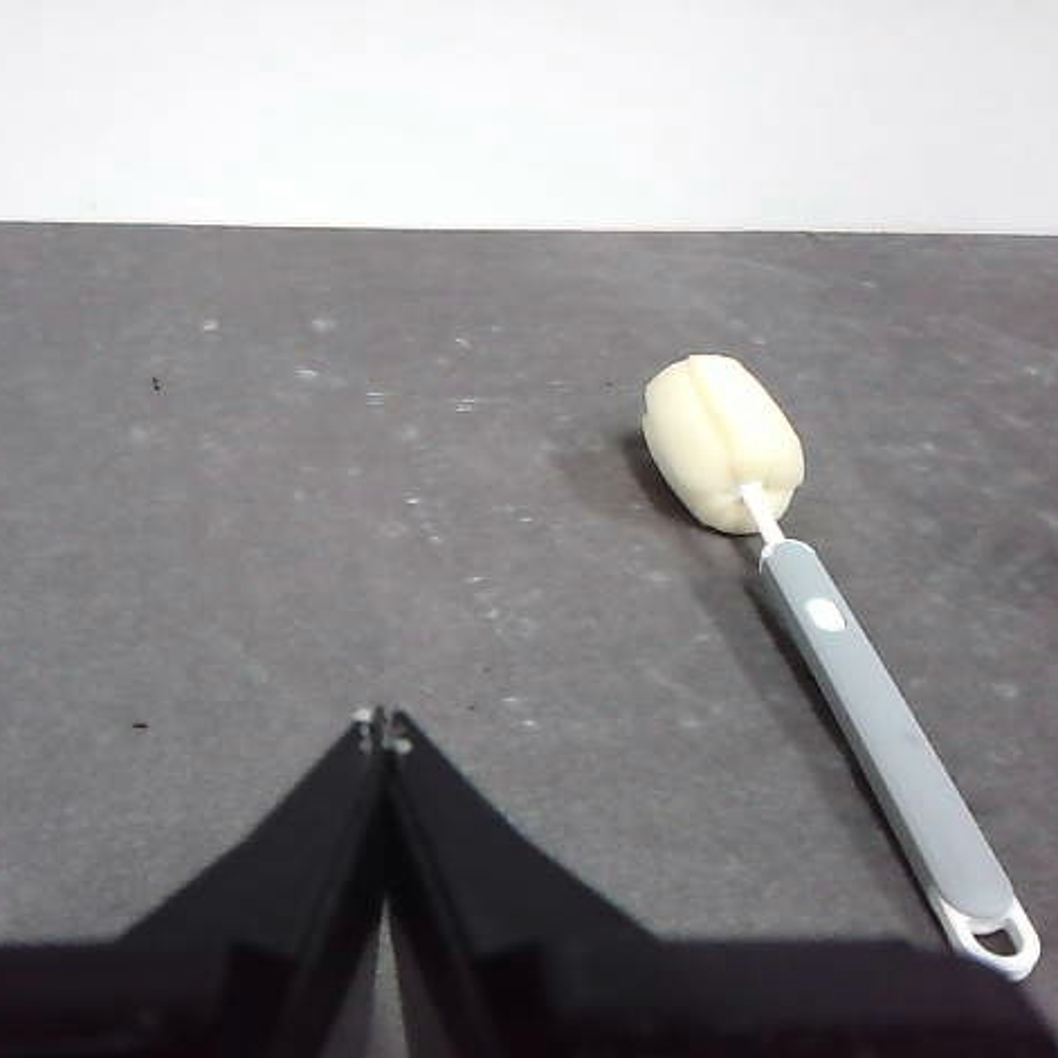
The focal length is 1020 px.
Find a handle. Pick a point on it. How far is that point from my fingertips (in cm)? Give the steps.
Where the fingertips would meet: pixel (391, 785), depth: about 12.3 cm
Handle: pixel (962, 877), depth: about 26.0 cm
Forward = object depth - fingertip depth = 26.0 - 12.3 = 13.7 cm
Right of the fingertips: about 14.6 cm
Down from the fingertips: about 5.6 cm
Straight-line distance = sqrt(forward^2 + right^2 + down^2) = sqrt(13.7^2 + 14.6^2 + 5.6^2) = 20.8 cm
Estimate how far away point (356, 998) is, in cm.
10.7
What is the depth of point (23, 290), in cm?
60.4
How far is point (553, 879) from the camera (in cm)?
8.8
